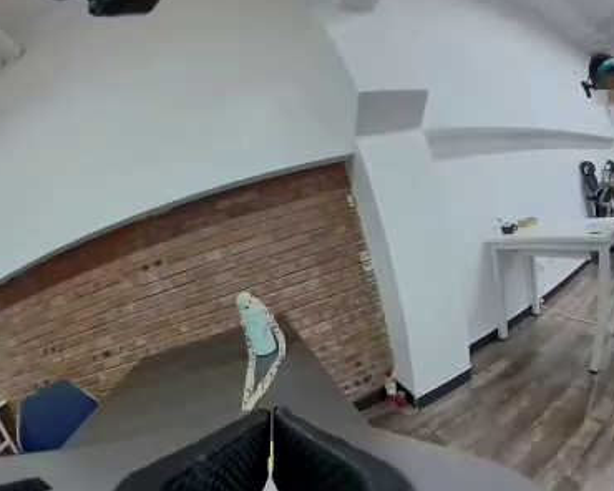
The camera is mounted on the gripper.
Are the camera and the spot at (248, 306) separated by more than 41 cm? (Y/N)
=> Y.
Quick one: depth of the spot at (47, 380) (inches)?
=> I'd estimate 36.4 in.
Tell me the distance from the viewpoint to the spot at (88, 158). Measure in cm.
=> 98.8 cm.
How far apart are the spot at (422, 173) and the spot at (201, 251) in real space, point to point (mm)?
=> Best guess: 1312 mm.
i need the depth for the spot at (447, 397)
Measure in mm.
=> Looks like 1368 mm.
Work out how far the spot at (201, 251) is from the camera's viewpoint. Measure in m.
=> Somewhere near 1.269 m.
